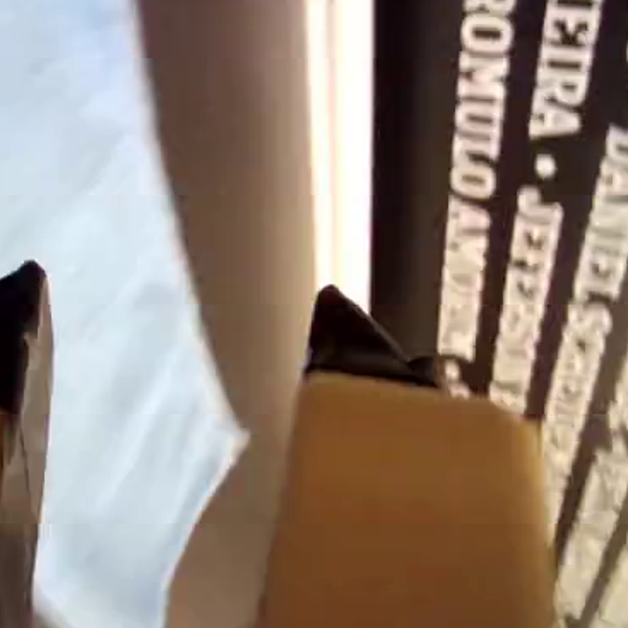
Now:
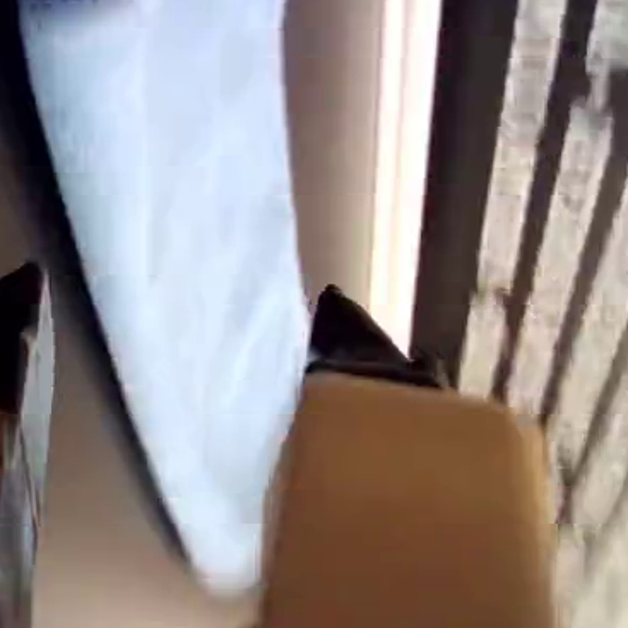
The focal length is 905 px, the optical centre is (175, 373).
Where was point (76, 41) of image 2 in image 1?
out of view
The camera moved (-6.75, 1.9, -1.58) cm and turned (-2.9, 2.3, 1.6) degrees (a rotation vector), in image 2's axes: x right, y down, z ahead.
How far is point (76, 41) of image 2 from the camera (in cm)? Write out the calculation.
Same point in image 1: out of view, so can't triangulate
Depth by eye: about 20.7 cm
